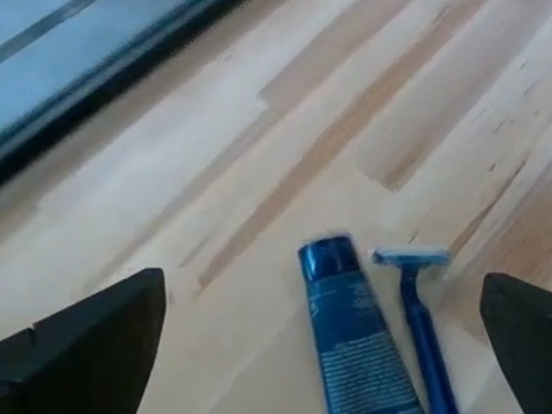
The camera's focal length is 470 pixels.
how far is the blue razor at (427, 346) away from the gripper tips
A rough figure will do.
Answer: ~13cm
Find the left/right offset of the dark blue tube at (355, 360) relative to the tips of the gripper. A rough figure will do.
Answer: right by 2cm
How far forward of the tool tip is the dark blue tube at (355, 360), along the tool axis? A rough figure will do.
Answer: ~8cm
